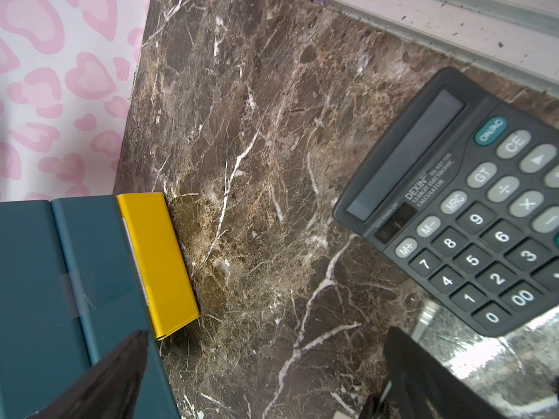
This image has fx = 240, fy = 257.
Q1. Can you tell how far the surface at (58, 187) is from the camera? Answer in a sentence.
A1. The surface at (58, 187) is at a depth of 44.9 cm.

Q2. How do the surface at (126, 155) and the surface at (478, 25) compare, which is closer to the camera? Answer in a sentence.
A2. From the camera's viewpoint, the closer of the surface at (126, 155) and the surface at (478, 25) is the surface at (478, 25).

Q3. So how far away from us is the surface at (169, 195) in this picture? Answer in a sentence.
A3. The estimated depth of the surface at (169, 195) from the camera is 38.9 cm.

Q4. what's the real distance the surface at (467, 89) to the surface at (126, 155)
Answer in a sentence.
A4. The estimated distance from the surface at (126, 155) to the surface at (467, 89) is 52.3 cm.

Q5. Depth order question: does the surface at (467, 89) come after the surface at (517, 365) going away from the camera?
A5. no

